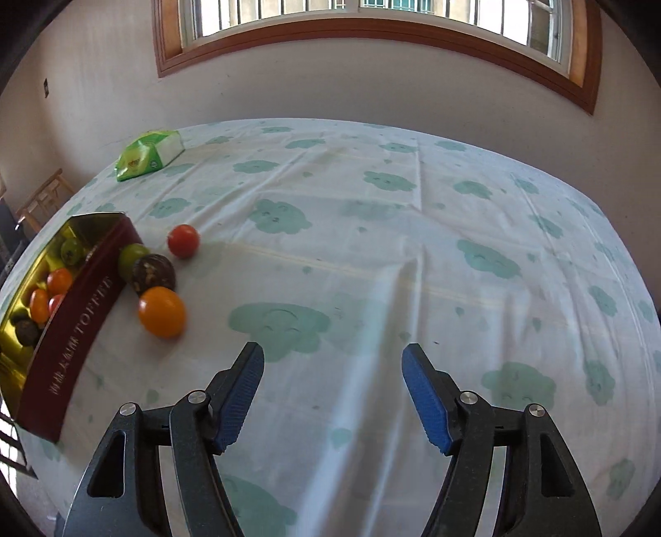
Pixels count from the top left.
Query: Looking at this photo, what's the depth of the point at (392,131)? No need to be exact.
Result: 17 inches
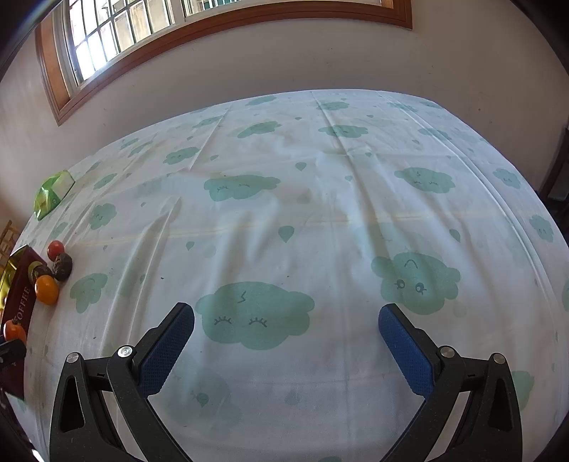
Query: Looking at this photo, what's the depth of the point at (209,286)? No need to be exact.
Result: 5 inches
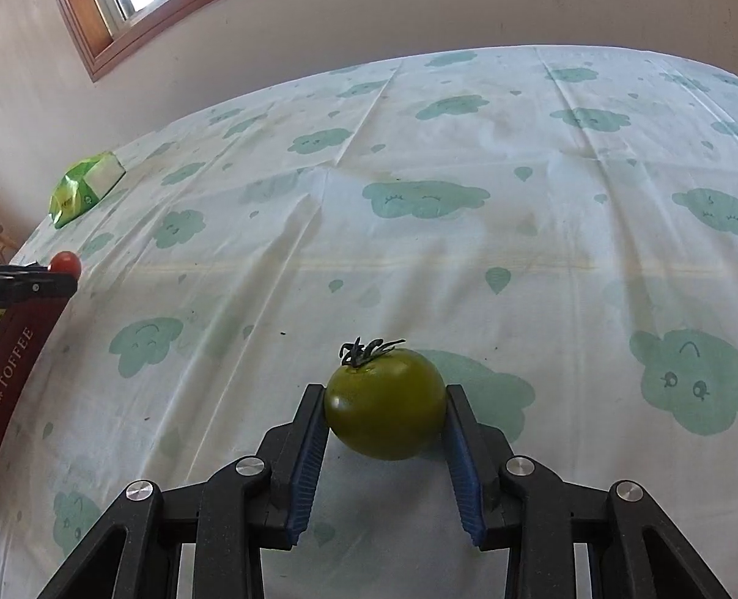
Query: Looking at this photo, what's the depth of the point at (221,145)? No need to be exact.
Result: 16 inches
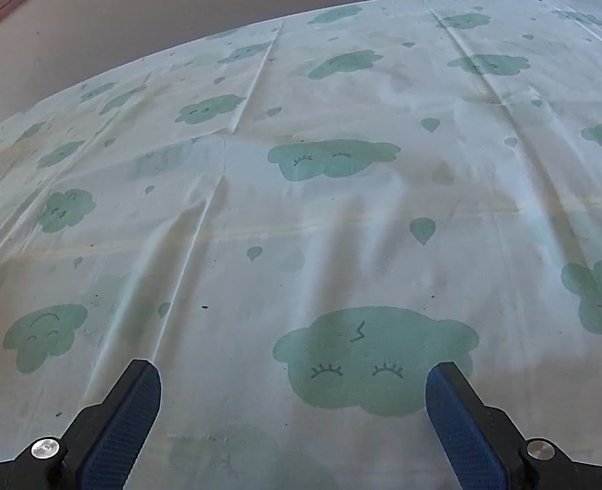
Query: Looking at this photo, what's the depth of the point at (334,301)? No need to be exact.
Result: 6 inches
